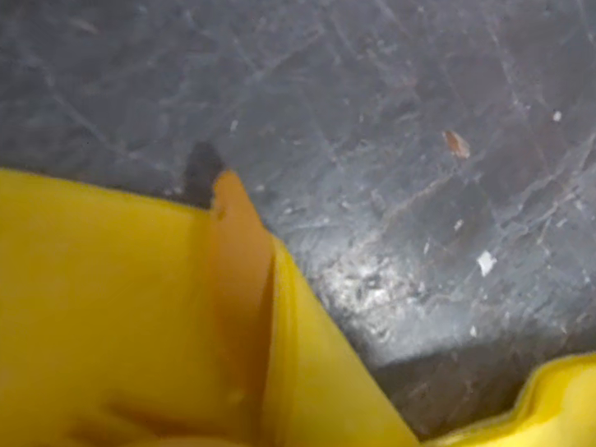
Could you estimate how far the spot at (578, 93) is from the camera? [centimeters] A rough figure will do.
10 centimeters.
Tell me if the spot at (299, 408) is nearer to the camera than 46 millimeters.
Nope.
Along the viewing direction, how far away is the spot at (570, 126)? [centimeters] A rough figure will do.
11 centimeters.
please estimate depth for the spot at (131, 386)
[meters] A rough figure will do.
0.09 meters.
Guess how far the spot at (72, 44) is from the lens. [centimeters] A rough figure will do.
8 centimeters.
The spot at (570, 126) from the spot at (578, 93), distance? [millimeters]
7 millimeters.
